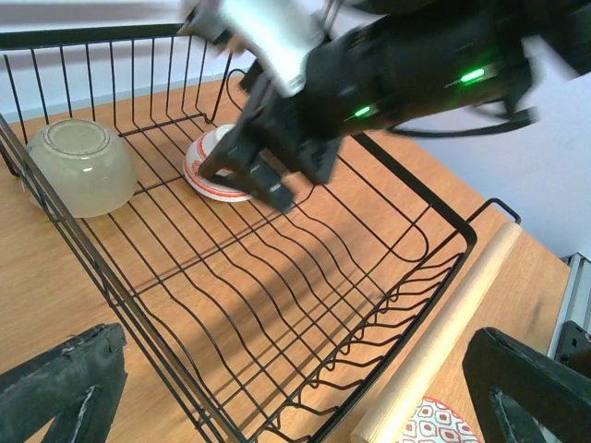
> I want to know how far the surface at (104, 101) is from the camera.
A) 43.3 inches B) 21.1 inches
B) 21.1 inches
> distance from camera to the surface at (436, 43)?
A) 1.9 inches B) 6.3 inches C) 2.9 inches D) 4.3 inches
B) 6.3 inches
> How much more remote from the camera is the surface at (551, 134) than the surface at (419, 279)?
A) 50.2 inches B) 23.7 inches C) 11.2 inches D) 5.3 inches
D) 5.3 inches
